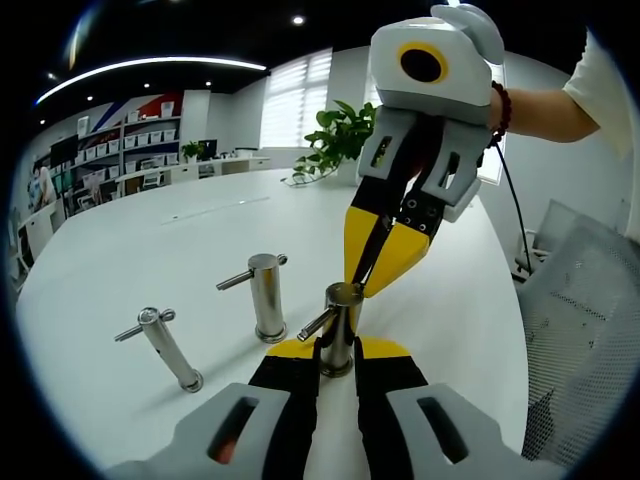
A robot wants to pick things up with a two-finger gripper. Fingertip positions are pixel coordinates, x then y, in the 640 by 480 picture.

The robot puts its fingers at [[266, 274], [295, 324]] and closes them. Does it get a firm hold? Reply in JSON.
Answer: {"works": true}

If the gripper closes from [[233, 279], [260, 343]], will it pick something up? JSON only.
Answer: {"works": true}

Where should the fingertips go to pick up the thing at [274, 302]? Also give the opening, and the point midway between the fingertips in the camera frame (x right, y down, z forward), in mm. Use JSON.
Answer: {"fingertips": [[221, 302], [303, 300]], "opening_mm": 57, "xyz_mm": [-48, 39, 131]}

